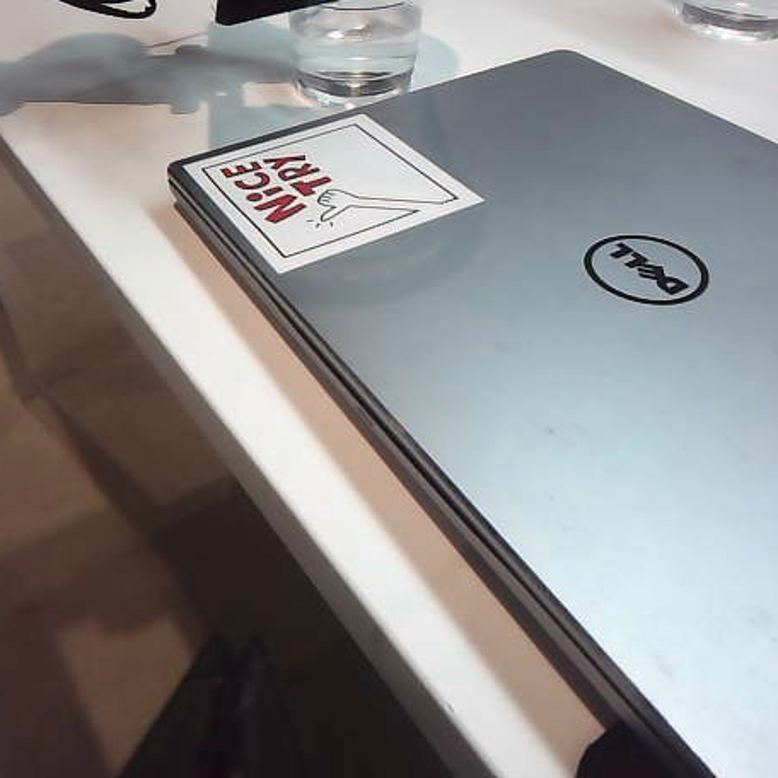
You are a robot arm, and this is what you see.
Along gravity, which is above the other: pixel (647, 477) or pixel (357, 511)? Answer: pixel (647, 477)
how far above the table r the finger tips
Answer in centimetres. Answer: ~9.0cm
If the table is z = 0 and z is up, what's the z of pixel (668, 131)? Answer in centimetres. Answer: ~2.2cm
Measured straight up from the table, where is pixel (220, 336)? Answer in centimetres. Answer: ~0.0cm
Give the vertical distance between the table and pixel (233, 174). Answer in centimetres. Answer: ~1.9cm
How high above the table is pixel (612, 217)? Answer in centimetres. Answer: ~2.2cm
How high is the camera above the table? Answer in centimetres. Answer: ~18.3cm
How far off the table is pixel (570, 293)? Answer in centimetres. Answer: ~2.1cm
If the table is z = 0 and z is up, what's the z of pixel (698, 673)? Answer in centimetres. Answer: ~2.1cm
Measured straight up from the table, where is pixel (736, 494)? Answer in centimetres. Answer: ~2.2cm
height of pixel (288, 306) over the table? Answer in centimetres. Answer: ~1.7cm
